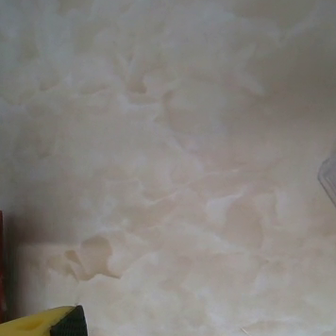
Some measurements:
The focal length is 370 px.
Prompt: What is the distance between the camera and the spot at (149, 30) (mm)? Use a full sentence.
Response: The distance from the camera to the spot at (149, 30) is 212mm.

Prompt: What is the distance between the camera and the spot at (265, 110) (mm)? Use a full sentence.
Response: The distance from the camera to the spot at (265, 110) is 175mm.

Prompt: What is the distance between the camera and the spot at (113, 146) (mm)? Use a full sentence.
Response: The distance from the camera to the spot at (113, 146) is 227mm.

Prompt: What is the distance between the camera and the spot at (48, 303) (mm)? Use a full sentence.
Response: The distance from the camera to the spot at (48, 303) is 259mm.

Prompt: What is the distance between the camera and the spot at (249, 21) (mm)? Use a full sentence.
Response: The distance from the camera to the spot at (249, 21) is 179mm.

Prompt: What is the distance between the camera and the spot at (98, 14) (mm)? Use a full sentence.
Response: The distance from the camera to the spot at (98, 14) is 232mm.

